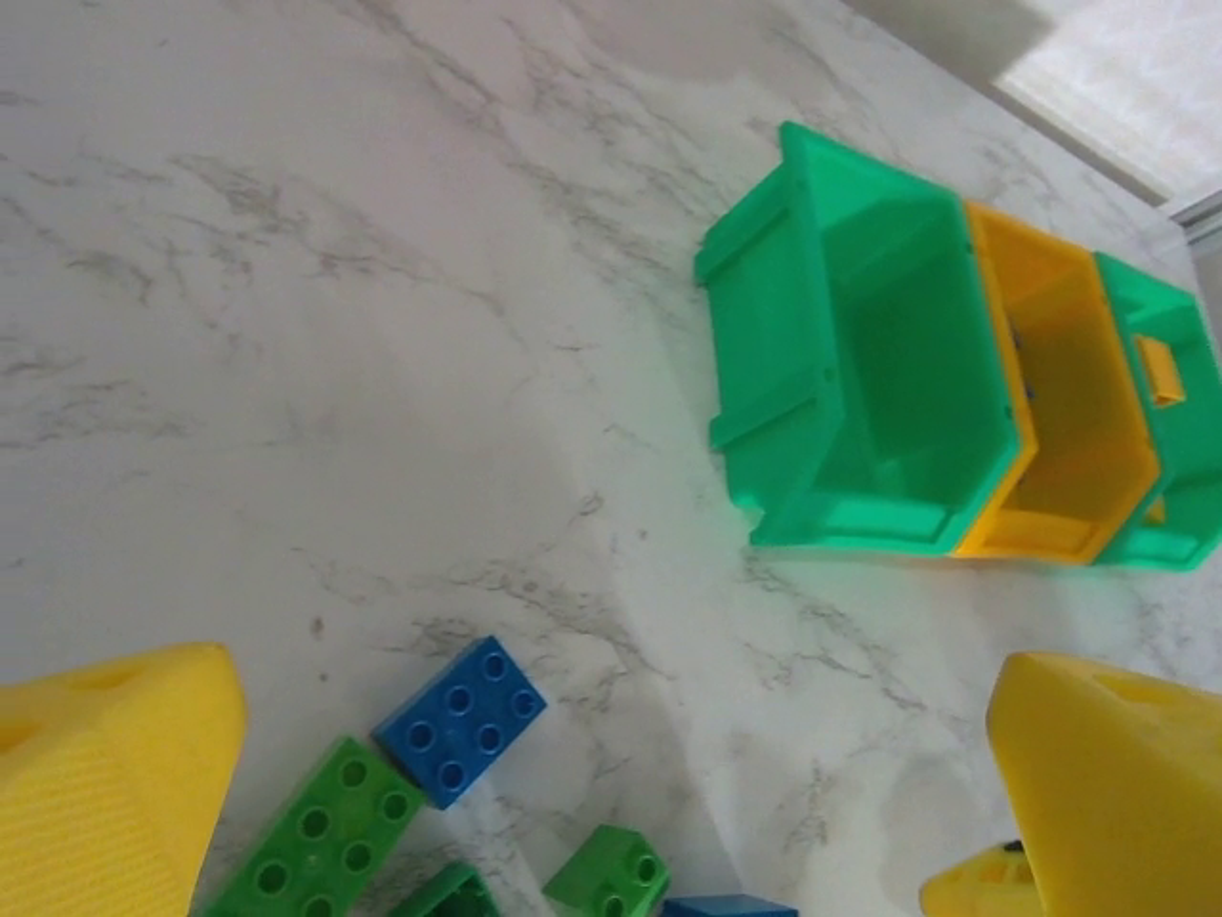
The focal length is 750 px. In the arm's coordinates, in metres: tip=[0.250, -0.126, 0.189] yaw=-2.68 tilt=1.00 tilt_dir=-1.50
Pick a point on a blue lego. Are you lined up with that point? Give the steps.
Blue lego: at (459, 717)
Where the gripper would land, going straight down: (335, 719)
Gap right in the image ≈ 0.034 m
Gap up in the image ≈ 0.002 m
Image right, in the arm's axes = (cos(yaw), sin(yaw)) = (cos(-2.68), sin(-2.68)) = (-0.895, -0.445)
Image up, in the arm's axes = (-sin(yaw), cos(yaw)) = (0.445, -0.895)
Move = gap right × image right + gap up × image up = 0.034 × (-0.895, -0.445) + 0.002 × (0.445, -0.895) = (-0.030, -0.017) m
Target = tip + move = (0.250, -0.126) + (-0.030, -0.017) = (0.220, -0.143) m
Length of the move = √((-0.030)² + (-0.017)²) = 0.034 m
Lined up (within 0.02 m)? 0.034 ≥ 0.02, so no
